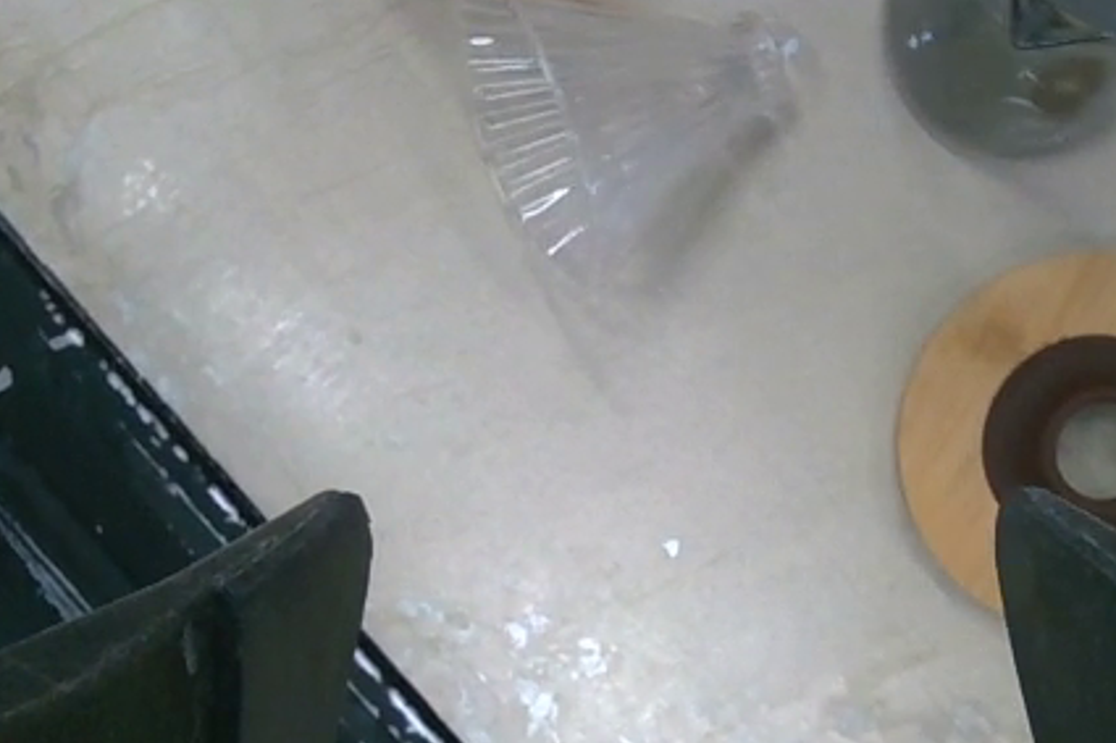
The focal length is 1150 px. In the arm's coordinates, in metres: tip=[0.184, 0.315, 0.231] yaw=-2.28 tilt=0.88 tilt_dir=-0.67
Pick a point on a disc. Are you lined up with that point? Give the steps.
Disc: at (1098, 329)
Where the gripper would land, going straight down: (722, 425)
Gap right in the picture ≈ 0.117 m
Gap up in the picture ≈ 0.031 m
Picture right, in the arm's axes = (cos(yaw), sin(yaw)) = (cos(-2.28), sin(-2.28)) = (-0.651, -0.759)
Picture up, in the arm's axes = (-sin(yaw), cos(yaw)) = (0.759, -0.651)
Move = gap right × picture right + gap up × picture up = 0.117 × (-0.651, -0.759) + 0.031 × (0.759, -0.651) = (-0.053, -0.109) m
Goal = tip + move = (0.184, 0.315) + (-0.053, -0.109) = (0.131, 0.206) m
Distance to move = √((-0.053)² + (-0.109)²) = 0.121 m
Lined up (within 0.02 m)? 0.121 ≥ 0.02, so no
